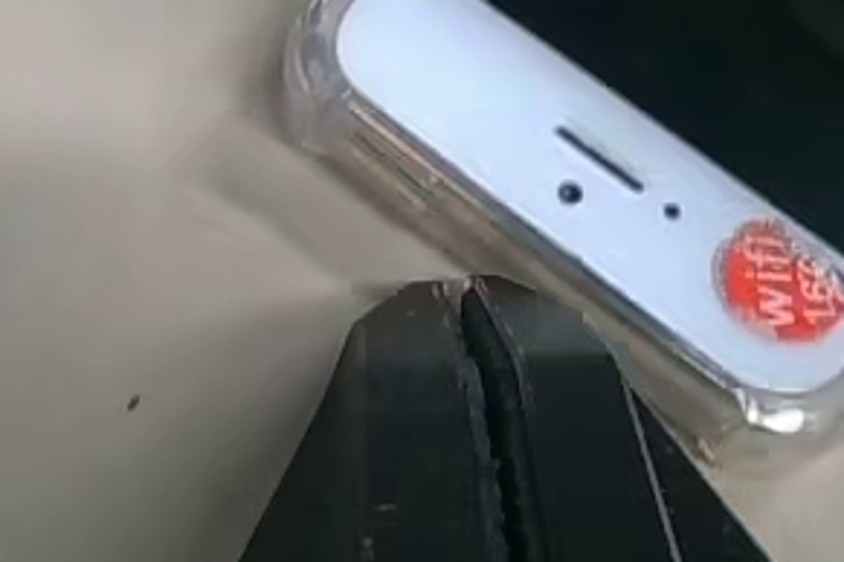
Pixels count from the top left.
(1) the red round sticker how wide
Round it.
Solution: 1 cm.
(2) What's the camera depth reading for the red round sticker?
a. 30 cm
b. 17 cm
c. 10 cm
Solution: c
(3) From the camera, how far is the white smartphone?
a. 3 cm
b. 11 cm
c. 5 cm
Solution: b
